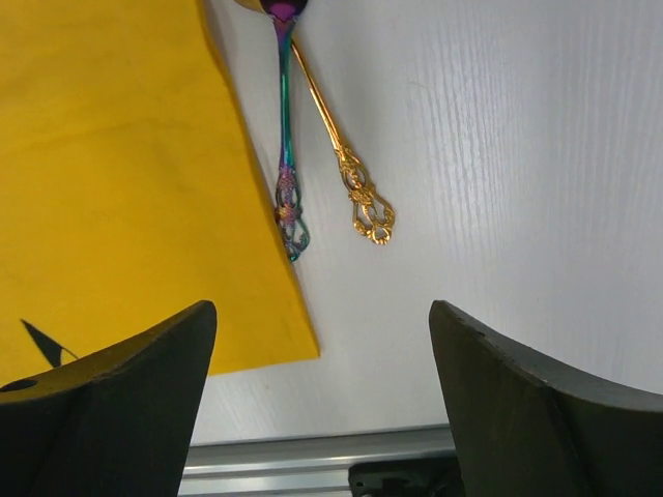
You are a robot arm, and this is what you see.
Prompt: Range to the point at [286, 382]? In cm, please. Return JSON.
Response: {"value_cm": 31.9}

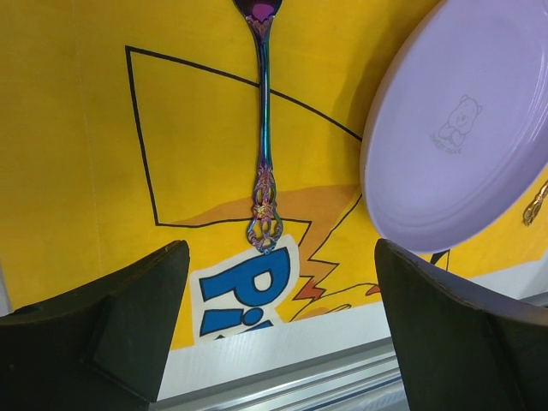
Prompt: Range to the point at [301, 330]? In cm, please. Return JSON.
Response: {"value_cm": 29.7}

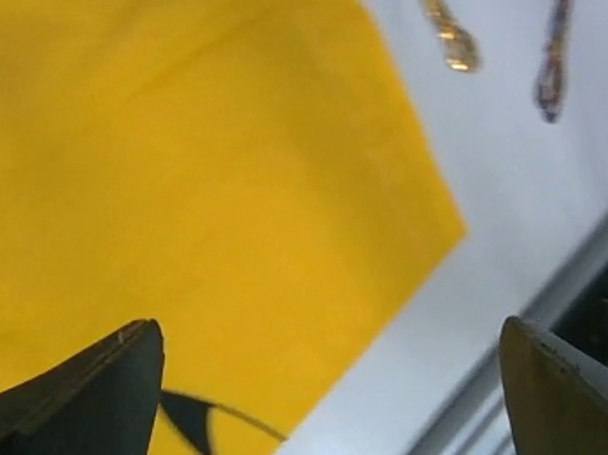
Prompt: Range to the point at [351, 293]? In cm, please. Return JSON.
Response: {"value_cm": 39.1}

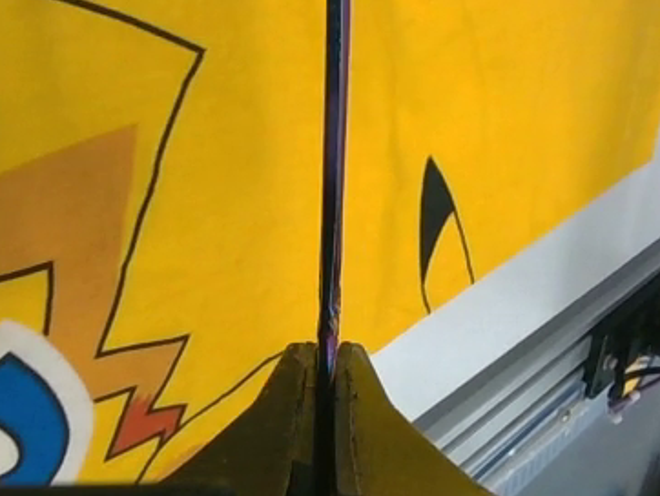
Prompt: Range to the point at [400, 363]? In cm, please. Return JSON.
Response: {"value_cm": 33.2}

